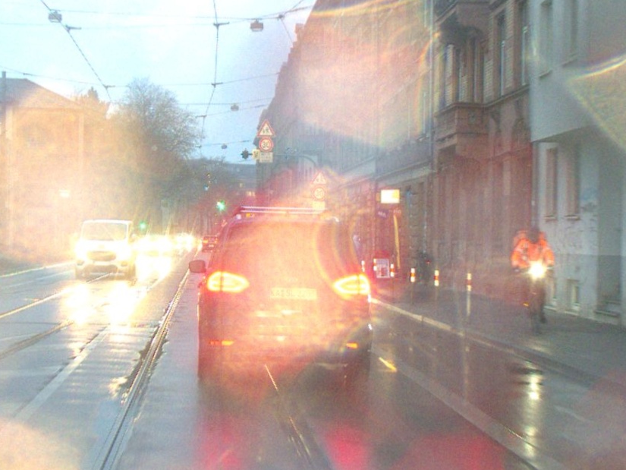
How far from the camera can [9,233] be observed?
7767 cm

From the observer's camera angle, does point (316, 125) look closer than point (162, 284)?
No

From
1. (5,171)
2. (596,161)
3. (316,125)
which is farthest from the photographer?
(5,171)

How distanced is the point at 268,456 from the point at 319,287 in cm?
162

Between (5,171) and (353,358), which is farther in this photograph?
(5,171)

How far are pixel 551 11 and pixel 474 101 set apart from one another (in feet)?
32.9

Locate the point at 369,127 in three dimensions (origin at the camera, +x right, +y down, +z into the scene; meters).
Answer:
(2.65, -4.79, 57.30)

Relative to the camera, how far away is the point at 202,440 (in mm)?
11767

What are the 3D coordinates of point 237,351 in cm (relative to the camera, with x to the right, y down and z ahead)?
(-73, 108, 1186)

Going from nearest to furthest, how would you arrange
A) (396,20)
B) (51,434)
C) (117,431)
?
(51,434)
(117,431)
(396,20)

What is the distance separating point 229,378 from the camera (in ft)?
38.5

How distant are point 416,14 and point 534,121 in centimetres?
1888

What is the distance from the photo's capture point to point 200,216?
38.5 feet

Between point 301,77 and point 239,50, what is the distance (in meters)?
2.91

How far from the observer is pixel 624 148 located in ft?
77.2

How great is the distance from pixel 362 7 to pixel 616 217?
37.7m

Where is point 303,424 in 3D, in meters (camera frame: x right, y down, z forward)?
(-0.10, 1.75, 11.87)

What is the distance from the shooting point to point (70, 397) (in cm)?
1156

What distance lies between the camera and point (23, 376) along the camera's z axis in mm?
13114

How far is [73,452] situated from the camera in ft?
28.0

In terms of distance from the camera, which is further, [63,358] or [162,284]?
[63,358]

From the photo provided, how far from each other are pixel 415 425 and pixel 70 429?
3.70 m

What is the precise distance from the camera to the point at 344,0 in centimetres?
6668
